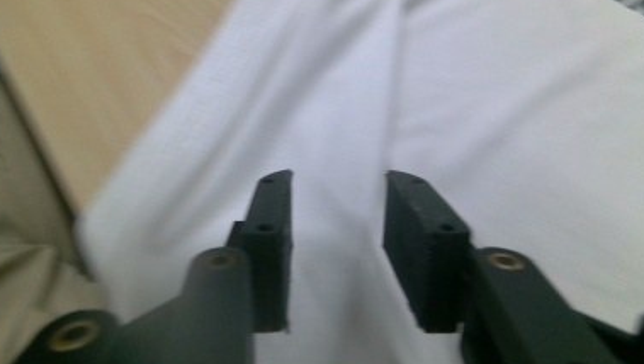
lens-to-white cloth @ (498, 85) distance (centimeters): 17.4
the spot at (303, 346) z-depth (centimeters): 10.7
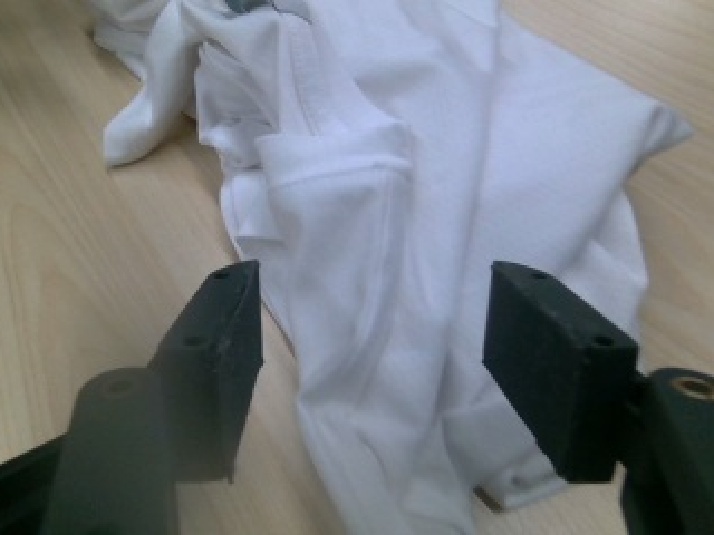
lens-to-spot at (253, 186) distance (centimeters): 16.3
the cloth @ (384, 277) z-depth (centimeters): 12.2
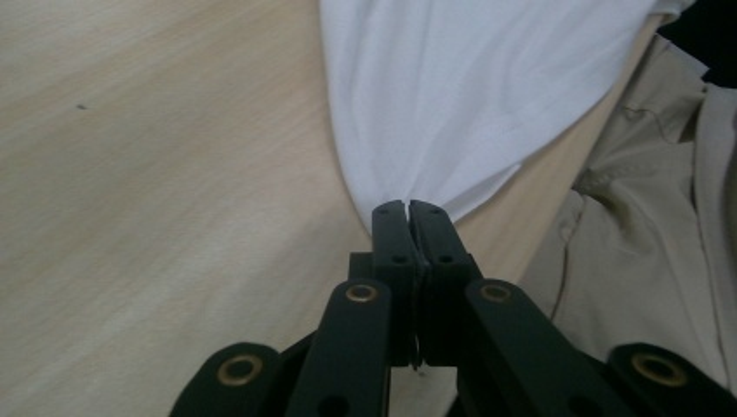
lens-to-white cloth @ (452, 96) distance (centimeters): 14.4
the spot at (418, 75) z-depth (centimeters): 14.5
